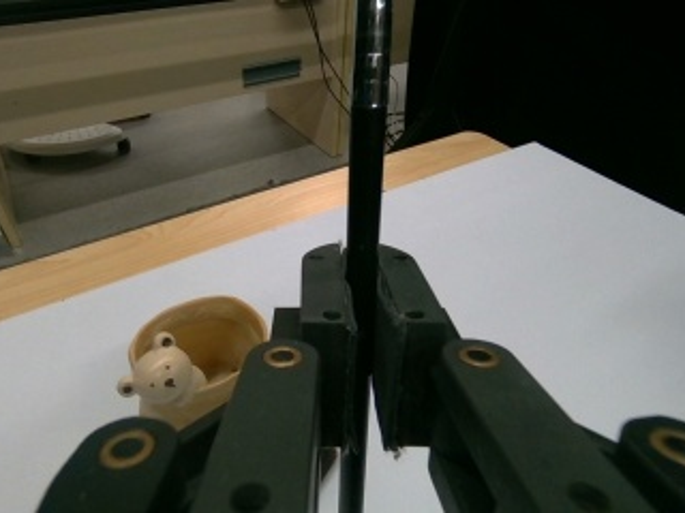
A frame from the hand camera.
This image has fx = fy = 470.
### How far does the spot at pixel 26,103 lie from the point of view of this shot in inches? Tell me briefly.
The camera is 45.5 in from the spot at pixel 26,103.

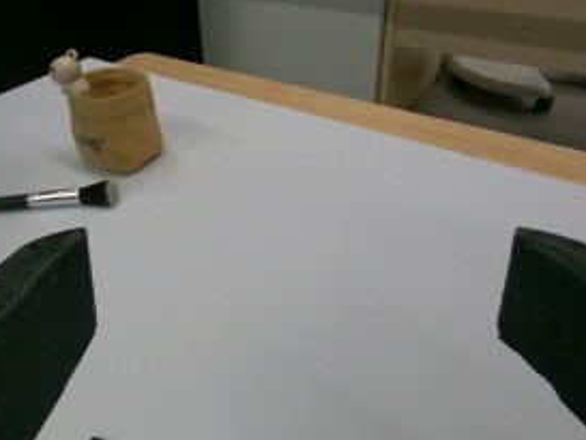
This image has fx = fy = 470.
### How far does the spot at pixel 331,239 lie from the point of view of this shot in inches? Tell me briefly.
The camera is 13.8 in from the spot at pixel 331,239.

